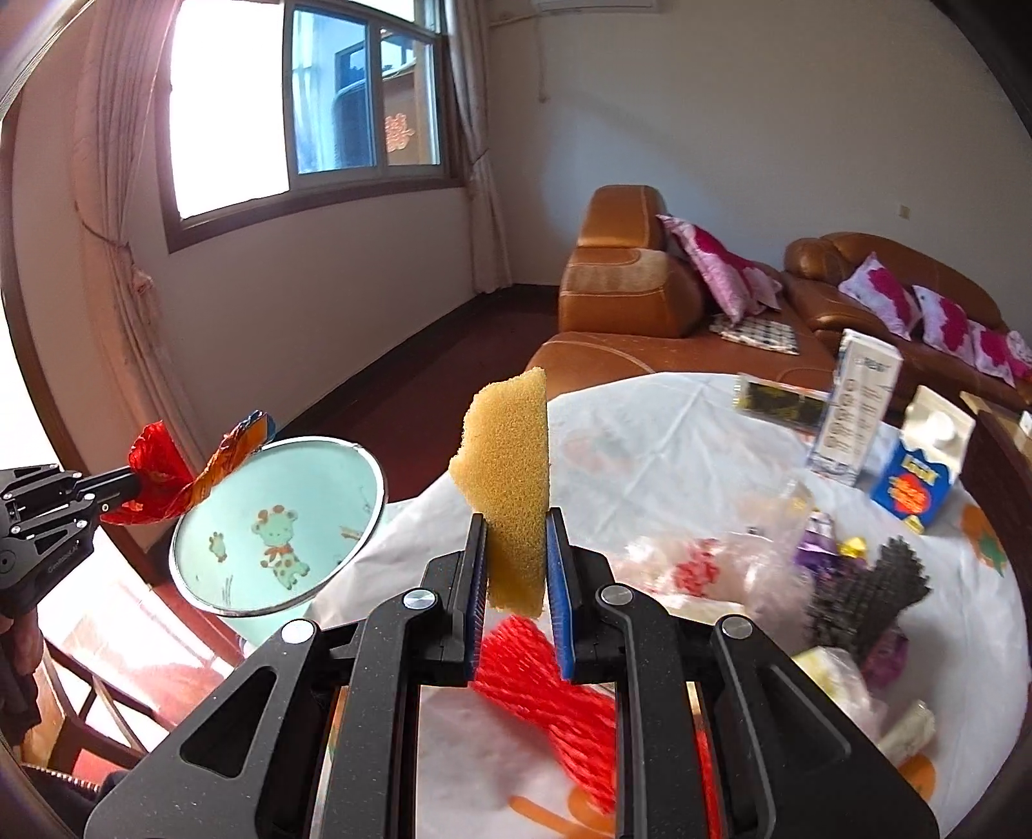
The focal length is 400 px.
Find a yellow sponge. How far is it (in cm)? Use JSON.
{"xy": [500, 467], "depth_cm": 12.1}
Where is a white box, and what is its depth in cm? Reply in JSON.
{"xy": [851, 412], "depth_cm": 24.9}
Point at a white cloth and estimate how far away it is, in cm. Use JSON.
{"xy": [650, 455], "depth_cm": 32.4}
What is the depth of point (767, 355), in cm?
100.2
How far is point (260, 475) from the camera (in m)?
0.374
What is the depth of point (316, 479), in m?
0.400
